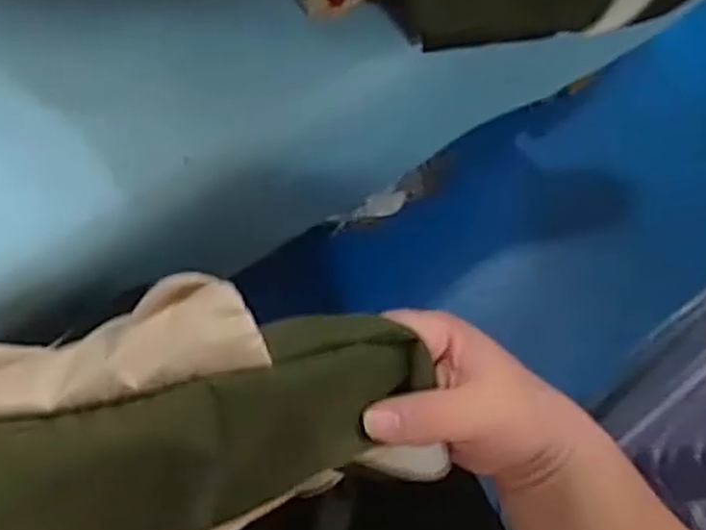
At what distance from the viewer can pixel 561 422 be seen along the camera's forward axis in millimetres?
395

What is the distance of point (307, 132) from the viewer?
517mm

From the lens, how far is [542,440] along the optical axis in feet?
1.264

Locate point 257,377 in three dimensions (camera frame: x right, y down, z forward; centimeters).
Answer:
(-3.9, 4.4, 29.9)

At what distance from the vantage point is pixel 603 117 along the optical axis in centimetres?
136.5

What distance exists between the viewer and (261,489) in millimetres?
314

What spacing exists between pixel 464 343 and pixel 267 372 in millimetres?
115

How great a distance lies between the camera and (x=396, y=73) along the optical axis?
519 mm

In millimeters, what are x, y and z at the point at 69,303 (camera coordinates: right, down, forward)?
(-173, 23, 445)

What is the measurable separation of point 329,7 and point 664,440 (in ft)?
2.269

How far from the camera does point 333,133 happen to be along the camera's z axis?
21.35 inches

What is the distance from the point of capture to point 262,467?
30.7 cm

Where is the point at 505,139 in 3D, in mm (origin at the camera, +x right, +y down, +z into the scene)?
(235, -206, 1381)

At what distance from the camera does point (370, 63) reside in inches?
19.89
